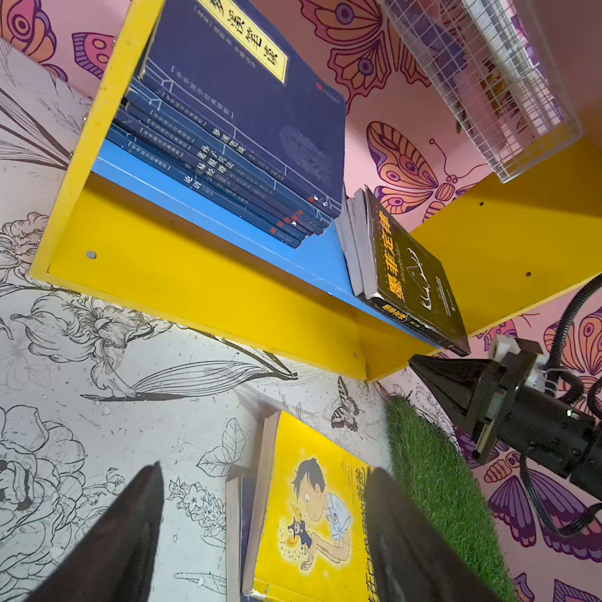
### Give me the side offset to the cover at 223,67, measured from the fingertips.
Left: 0.025 m.

### Must the end effector translate rightward to align with the yellow book?
Yes.

### How much farther forward along the gripper's pointing direction is the yellow book than the fingertips?
0.111 m.

### Measured only along the gripper's pointing direction, how far away from the fingertips is the yellow label at 247,32?
0.272 m.

### For the yellow label at 247,32, what's the left/right correction for the gripper?
Left: 0.008 m.

### How far forward is the cover at 223,67, measured from the fingertips along where the gripper points?
0.228 m.

